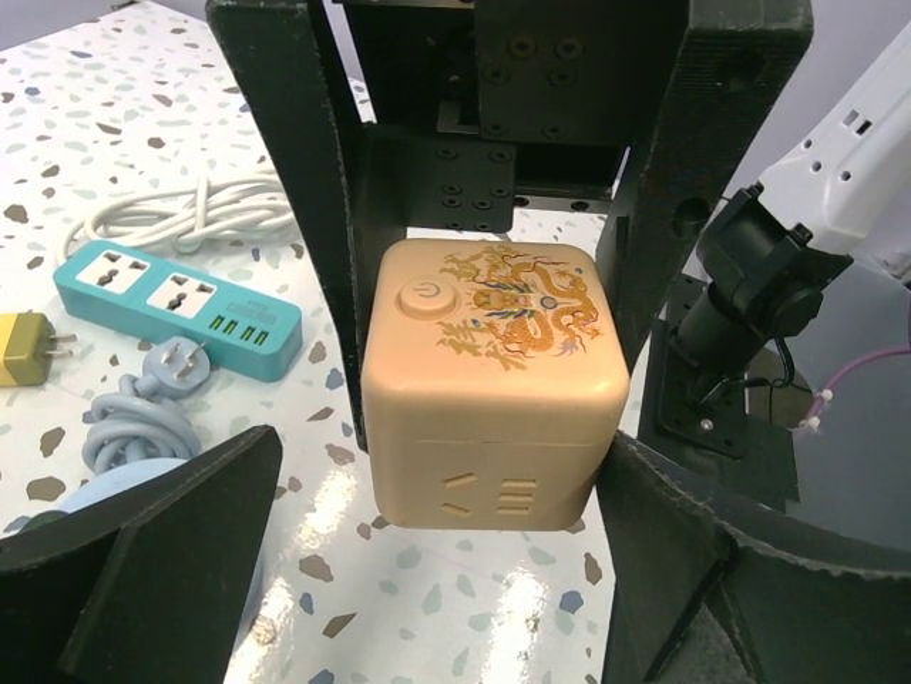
If I nudge the tan-orange cube socket closer to the teal power strip, which way does it travel in the photo, right or left?
[A] left [B] right
A

Imagine wiping the image blank with a sideways stroke beginning at the right border. Does the teal power strip vanish ahead of the centre point?
[A] yes [B] no
B

Is the horizontal gap from the plug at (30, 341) to the right edge bigger than half the image width?
[A] yes [B] no
A

If a flash went off at the camera, which object would its light reach last, the tan-orange cube socket or the plug?
[A] the plug [B] the tan-orange cube socket
A

If I tell a helper to swap the tan-orange cube socket with the plug, in which direction would they carry the tan-orange cube socket across the image, right or left?
[A] right [B] left
B

If a fog effect that thickens with distance were added to this image, which of the tan-orange cube socket or the plug would stay more clearly visible?
[A] the plug [B] the tan-orange cube socket
B

